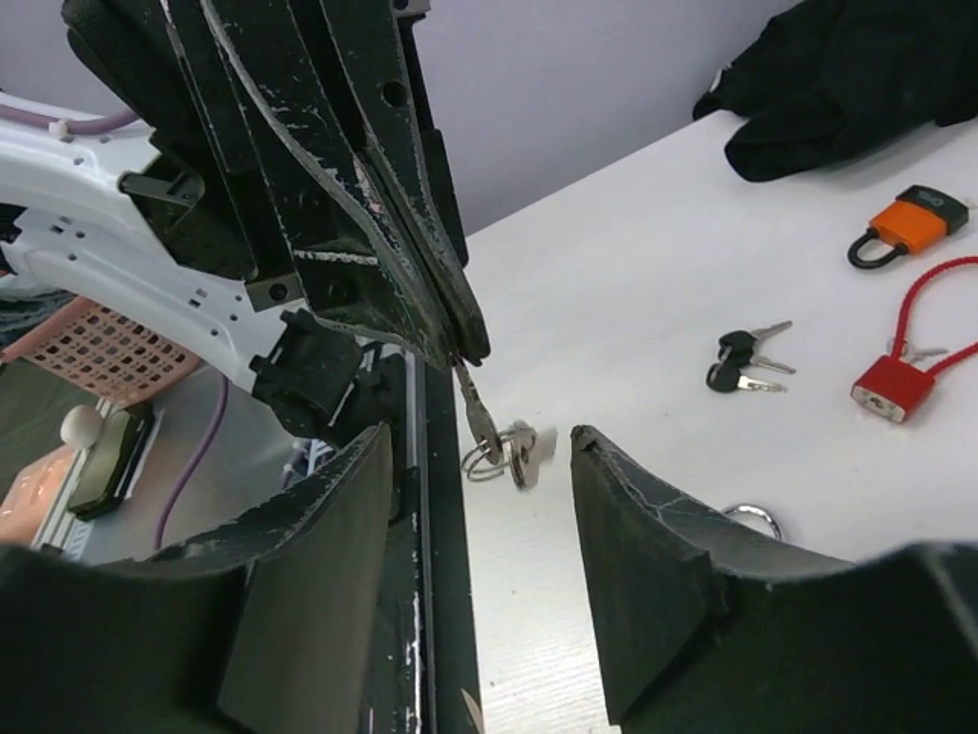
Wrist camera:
Input: If you listed the objects in the order a Hebrew reader scans a line, which comes first, the key at x=725, y=378 or the orange padlock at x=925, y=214?
Output: the orange padlock
Input: To touch the key at x=725, y=378 and then the orange padlock, should the gripper travel to the left or right?
Output: right
